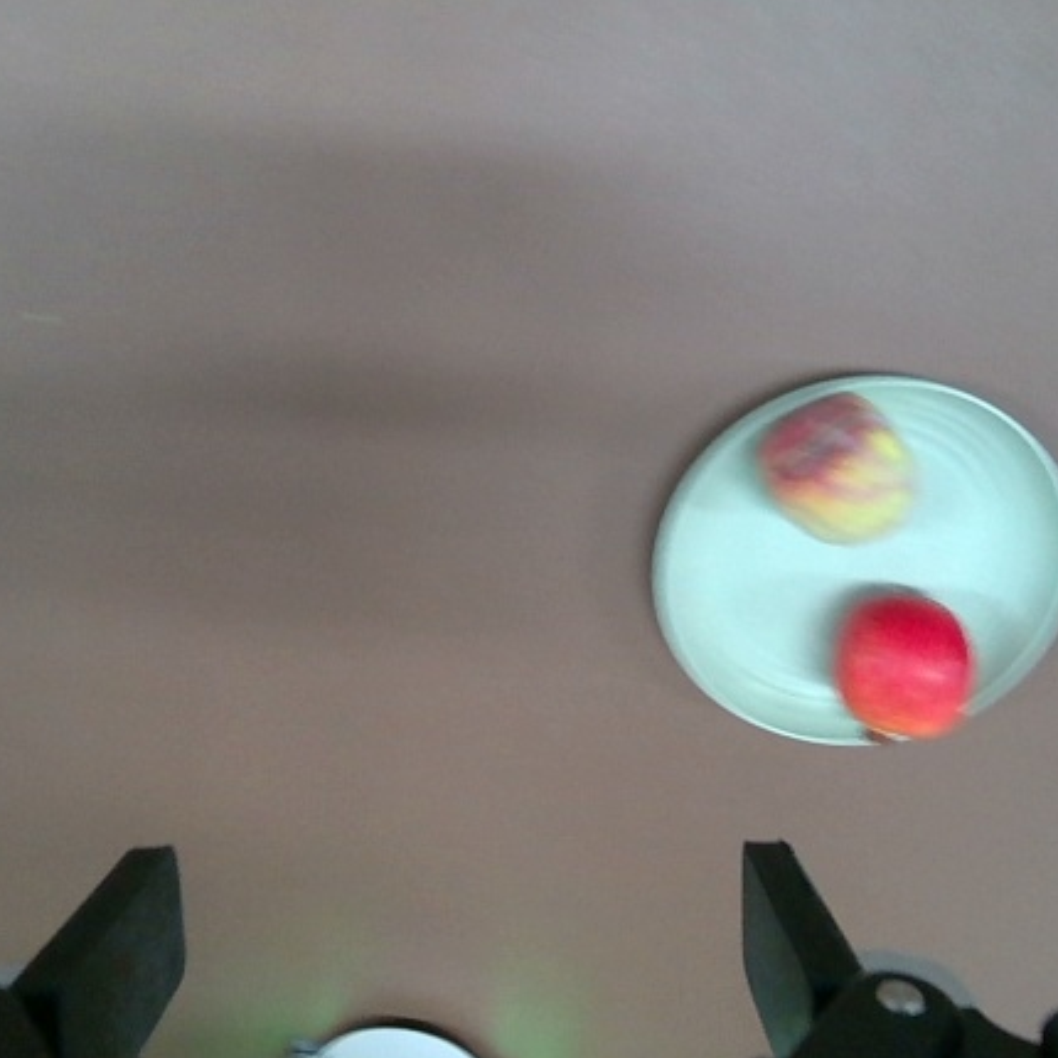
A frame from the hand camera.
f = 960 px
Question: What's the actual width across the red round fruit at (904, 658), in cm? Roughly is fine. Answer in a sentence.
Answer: The width across the red round fruit at (904, 658) works out to 7 cm.

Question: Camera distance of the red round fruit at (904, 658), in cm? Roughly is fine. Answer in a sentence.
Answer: In camera coordinates, the red round fruit at (904, 658) has a depth of 50 cm.

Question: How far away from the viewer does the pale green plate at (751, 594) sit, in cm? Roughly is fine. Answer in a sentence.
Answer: The range from the camera to the pale green plate at (751, 594) is 56 cm.

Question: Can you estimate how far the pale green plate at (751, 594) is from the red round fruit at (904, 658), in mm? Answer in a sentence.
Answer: The vector from the red round fruit at (904, 658) to the pale green plate at (751, 594) has a length of 95 mm.

